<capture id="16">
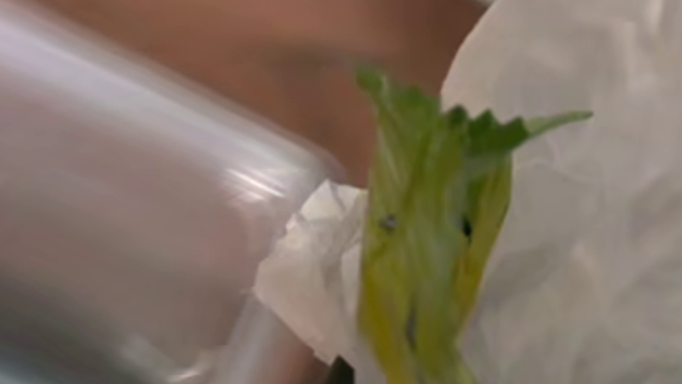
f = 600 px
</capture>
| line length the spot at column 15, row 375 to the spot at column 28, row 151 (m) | 0.11 |
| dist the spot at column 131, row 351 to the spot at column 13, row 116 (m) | 0.14 |
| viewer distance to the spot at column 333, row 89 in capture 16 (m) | 0.36 |
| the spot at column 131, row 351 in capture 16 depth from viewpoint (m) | 0.32 |
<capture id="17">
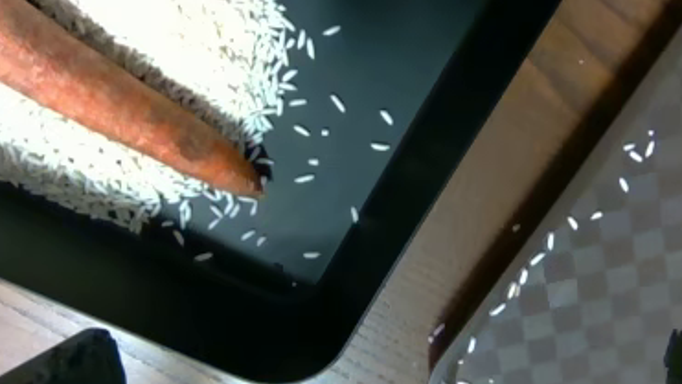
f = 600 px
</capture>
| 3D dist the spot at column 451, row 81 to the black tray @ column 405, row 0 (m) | 0.03 |
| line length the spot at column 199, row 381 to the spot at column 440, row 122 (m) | 0.15 |
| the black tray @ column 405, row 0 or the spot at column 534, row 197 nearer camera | black tray @ column 405, row 0 |
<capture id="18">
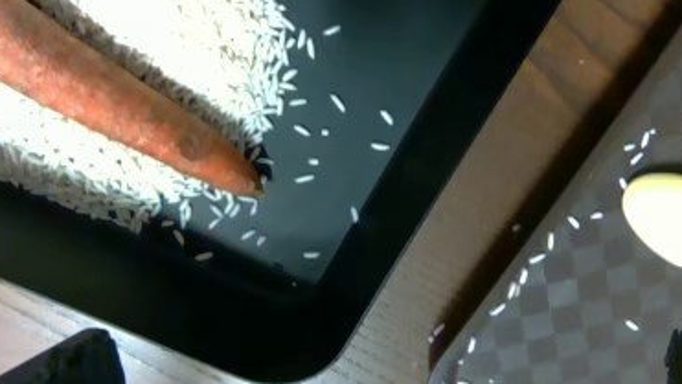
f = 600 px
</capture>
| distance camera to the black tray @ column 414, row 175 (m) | 0.21 |
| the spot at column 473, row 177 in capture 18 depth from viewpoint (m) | 0.23 |
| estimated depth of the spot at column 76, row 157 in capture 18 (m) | 0.22 |
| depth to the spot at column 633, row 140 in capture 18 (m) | 0.22 |
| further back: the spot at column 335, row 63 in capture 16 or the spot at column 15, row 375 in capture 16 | spot at column 335, row 63 in capture 16 |
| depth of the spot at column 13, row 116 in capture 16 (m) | 0.33 |
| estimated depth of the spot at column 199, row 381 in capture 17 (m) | 0.26 |
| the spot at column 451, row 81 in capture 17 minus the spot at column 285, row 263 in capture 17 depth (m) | -0.03 |
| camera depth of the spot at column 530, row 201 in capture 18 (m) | 0.23 |
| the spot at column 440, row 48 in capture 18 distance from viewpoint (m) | 0.21 |
